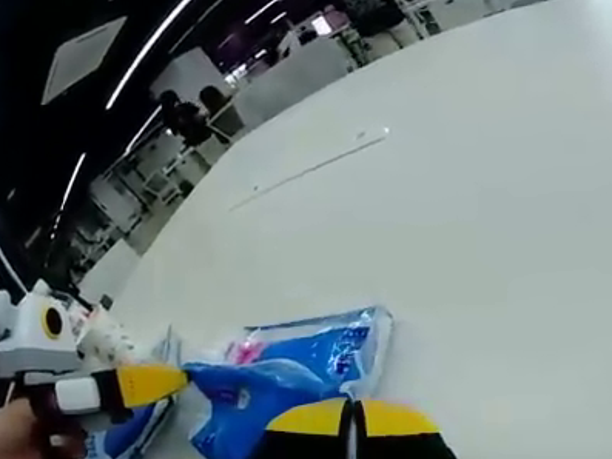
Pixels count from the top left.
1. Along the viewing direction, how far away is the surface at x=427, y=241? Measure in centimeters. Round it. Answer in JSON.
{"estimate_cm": 20}
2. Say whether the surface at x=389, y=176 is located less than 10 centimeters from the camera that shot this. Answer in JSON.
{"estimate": false}
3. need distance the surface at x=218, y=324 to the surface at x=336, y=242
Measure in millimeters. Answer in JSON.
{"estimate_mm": 136}
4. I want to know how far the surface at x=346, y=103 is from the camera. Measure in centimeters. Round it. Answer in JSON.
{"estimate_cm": 60}
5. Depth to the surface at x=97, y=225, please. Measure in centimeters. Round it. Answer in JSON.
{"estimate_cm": 462}
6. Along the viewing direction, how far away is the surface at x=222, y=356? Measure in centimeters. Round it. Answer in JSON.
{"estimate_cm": 25}
